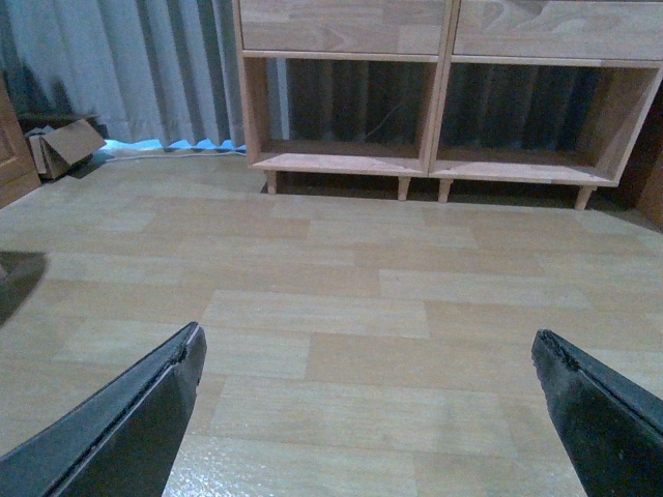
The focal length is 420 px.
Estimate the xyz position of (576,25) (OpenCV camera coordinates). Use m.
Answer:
(0.673, -0.628, 1.122)

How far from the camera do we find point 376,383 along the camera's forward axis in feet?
2.462

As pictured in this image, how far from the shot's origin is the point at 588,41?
1144 millimetres

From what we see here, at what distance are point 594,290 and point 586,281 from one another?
40 millimetres

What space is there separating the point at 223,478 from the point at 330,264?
588 millimetres

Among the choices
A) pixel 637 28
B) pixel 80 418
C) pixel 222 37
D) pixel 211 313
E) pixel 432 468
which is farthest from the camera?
pixel 222 37

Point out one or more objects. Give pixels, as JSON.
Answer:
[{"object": "cardboard box", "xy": [65, 145]}]

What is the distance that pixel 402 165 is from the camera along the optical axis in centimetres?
148.0

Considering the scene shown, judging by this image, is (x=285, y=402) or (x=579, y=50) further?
(x=579, y=50)

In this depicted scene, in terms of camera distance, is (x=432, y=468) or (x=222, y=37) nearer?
(x=432, y=468)

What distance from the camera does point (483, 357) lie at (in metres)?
0.810

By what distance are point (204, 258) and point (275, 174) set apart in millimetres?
514

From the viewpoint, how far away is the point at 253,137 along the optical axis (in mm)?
1411

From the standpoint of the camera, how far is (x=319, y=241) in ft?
3.865

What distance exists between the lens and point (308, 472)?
608 mm

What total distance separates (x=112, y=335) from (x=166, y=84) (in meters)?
1.305

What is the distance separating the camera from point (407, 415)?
2.279 ft

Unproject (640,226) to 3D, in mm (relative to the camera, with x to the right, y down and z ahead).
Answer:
(996, -91, 1317)
